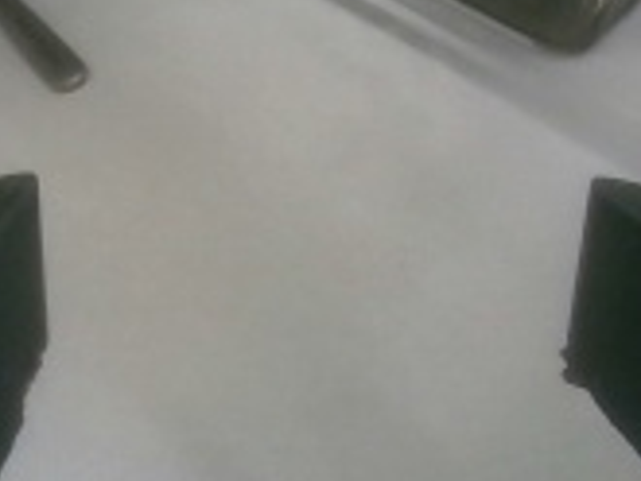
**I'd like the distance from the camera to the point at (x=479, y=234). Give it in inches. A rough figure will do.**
I'd say 9 in.

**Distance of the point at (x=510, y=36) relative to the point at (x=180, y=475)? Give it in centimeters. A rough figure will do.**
About 16 cm, straight-line.

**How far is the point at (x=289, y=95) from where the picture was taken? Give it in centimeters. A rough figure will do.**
Estimated at 25 cm.

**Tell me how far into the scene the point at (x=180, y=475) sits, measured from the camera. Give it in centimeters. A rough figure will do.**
19 cm.

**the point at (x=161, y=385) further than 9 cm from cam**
yes

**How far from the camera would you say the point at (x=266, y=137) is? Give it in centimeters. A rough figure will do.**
Roughly 24 cm from the viewpoint.

